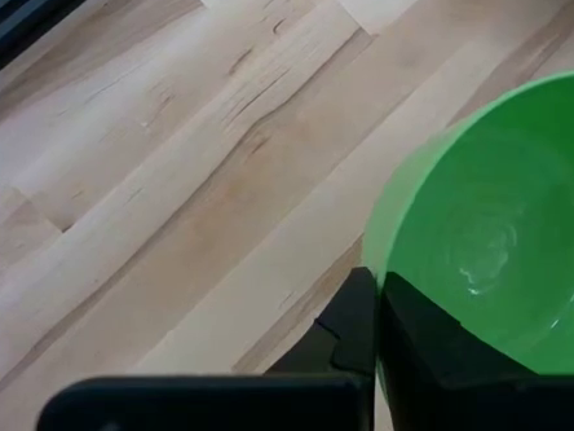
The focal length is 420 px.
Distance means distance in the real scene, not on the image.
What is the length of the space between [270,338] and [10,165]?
0.191m

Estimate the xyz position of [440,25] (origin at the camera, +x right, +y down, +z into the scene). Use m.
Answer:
(0.108, -0.134, 0.284)

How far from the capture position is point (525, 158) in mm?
140

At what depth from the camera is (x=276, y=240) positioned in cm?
27.5

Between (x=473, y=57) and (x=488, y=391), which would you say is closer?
(x=488, y=391)

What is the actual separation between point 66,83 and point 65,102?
12mm

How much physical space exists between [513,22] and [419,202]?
0.769 ft

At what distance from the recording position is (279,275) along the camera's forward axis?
0.901 feet

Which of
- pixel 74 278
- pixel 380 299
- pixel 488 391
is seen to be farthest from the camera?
pixel 74 278

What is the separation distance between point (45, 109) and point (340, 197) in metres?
0.191

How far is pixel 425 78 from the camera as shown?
0.927 feet

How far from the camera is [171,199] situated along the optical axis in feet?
0.900

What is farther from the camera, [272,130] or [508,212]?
[272,130]

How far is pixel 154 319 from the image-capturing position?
0.890 ft

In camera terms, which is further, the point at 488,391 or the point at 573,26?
the point at 573,26

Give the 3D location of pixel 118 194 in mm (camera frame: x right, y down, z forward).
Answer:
(-104, -13, 274)

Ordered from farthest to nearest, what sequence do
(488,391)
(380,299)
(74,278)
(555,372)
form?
(74,278) → (555,372) → (380,299) → (488,391)

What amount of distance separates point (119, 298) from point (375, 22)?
0.246 metres

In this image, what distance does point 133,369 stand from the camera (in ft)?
0.885

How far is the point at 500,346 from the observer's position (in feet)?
0.496

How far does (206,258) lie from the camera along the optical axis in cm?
27.4

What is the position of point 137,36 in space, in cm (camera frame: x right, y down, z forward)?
(-9.4, -11.3, 27.7)

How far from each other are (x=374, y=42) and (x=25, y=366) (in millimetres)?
301
